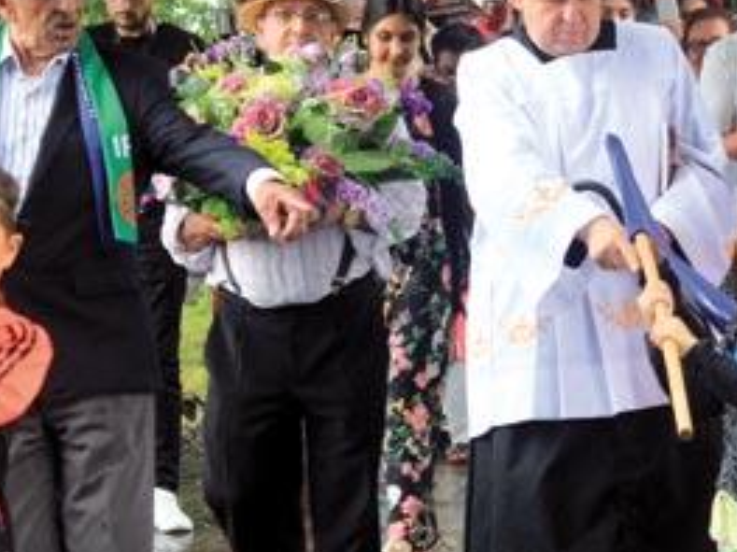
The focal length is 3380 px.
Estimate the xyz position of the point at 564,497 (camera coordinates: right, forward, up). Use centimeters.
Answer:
(49, 844, -55)

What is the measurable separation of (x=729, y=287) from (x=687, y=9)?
3761 mm

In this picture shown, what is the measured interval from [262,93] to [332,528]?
124 cm

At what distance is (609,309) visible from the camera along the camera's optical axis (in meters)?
8.34

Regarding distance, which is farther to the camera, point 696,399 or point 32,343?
point 696,399

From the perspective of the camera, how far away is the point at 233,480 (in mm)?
9545

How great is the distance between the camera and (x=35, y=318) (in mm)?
8241

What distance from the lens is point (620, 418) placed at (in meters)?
8.42

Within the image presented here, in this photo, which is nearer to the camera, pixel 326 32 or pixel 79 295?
pixel 79 295

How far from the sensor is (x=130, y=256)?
8.42m

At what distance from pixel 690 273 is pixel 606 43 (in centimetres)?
88

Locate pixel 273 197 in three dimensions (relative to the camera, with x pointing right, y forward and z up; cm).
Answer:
(-22, 797, 19)

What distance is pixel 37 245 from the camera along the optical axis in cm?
829

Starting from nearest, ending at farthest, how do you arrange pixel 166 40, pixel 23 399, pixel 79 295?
pixel 23 399 < pixel 79 295 < pixel 166 40

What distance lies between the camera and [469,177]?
854 cm

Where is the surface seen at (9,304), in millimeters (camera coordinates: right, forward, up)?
(-874, 8224, -68)

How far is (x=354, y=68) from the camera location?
9.90 m

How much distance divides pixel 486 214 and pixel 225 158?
664mm

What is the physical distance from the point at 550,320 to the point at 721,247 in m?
0.47

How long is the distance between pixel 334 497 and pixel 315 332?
464 millimetres

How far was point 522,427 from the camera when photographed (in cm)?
849

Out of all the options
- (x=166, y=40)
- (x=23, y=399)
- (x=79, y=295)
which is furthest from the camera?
(x=166, y=40)

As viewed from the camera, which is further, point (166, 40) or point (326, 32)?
point (166, 40)
